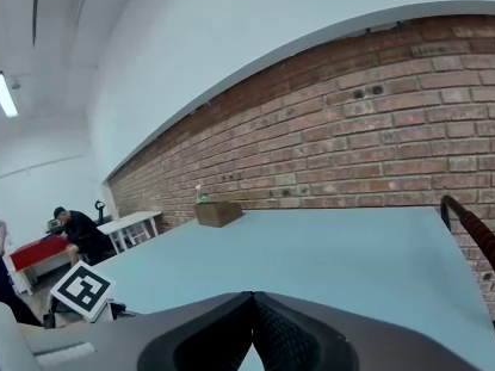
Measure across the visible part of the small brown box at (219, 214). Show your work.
Physical size ≈ 23.3 cm
Edges: (196, 214), (241, 214)
Apparent size = 241 − 196 = 45 px
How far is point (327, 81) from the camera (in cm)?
59.0
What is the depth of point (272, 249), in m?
0.529
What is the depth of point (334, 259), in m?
0.409
